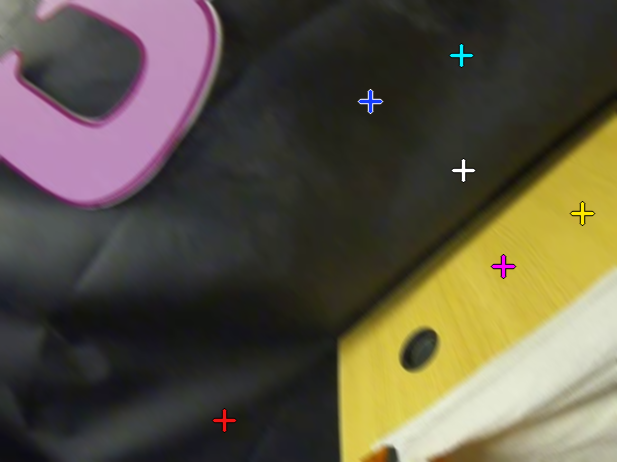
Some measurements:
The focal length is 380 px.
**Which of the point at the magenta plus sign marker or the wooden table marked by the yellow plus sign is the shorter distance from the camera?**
the wooden table marked by the yellow plus sign

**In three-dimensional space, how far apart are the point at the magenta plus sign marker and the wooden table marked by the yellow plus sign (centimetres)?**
10.1 centimetres

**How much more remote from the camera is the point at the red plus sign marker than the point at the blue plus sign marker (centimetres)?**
12.6 centimetres

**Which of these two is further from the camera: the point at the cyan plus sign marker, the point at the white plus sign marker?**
the point at the white plus sign marker

